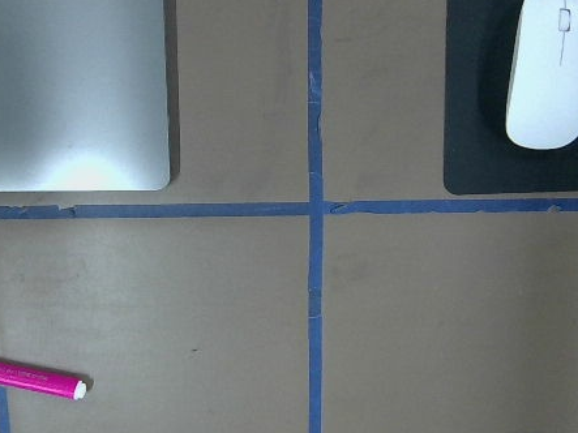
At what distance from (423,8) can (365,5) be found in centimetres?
4.0

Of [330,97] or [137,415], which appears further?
[137,415]

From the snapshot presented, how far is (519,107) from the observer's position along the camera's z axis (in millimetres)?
425

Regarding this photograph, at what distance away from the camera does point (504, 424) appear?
19.12 inches

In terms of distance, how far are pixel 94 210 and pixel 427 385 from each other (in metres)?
0.290

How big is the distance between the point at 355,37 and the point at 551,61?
0.438ft

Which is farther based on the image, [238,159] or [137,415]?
[137,415]

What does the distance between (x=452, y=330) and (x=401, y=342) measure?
0.132ft

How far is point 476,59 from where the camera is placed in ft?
1.438

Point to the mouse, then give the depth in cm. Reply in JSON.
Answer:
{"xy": [555, 67], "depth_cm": 41.8}

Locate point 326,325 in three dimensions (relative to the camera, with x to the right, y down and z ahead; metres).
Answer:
(0.029, 0.084, 0.468)

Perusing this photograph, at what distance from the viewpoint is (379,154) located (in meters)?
0.447

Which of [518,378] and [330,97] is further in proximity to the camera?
[518,378]

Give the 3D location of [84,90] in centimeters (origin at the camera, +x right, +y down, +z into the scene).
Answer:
(-14.4, -8.9, 42.8)

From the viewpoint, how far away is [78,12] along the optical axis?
16.53 inches

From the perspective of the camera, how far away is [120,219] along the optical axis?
45.0 centimetres

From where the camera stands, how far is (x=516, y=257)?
463 millimetres

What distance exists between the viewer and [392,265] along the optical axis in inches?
18.16
